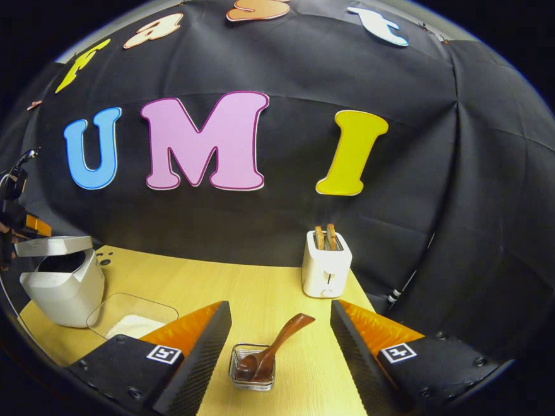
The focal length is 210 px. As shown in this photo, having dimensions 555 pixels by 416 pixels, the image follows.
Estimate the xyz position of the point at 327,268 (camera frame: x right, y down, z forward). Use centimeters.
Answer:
(13.2, 18.0, 50.4)

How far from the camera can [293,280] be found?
0.641 meters

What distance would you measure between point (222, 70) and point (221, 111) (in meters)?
0.133

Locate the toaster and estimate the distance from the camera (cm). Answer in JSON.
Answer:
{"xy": [326, 268], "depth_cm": 50.5}

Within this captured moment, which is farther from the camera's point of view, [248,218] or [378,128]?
[248,218]

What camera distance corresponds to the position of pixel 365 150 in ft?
1.663

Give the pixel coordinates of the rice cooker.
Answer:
(63, 282)

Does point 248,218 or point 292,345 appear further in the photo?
point 248,218

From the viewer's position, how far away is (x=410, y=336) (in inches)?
2.79

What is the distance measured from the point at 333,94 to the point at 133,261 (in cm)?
93.9

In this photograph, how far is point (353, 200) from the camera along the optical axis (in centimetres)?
59.8

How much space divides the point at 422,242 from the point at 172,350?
29.89 inches

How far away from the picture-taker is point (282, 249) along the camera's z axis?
682 millimetres

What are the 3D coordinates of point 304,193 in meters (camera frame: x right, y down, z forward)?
(0.081, -0.050, 0.589)

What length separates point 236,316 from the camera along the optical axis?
46.2 cm

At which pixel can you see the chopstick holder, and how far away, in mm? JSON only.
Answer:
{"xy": [252, 369], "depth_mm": 231}

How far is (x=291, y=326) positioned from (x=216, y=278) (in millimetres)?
424

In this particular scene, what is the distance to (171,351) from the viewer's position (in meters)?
0.060

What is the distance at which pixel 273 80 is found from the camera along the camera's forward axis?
0.413 meters

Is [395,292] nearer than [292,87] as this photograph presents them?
No
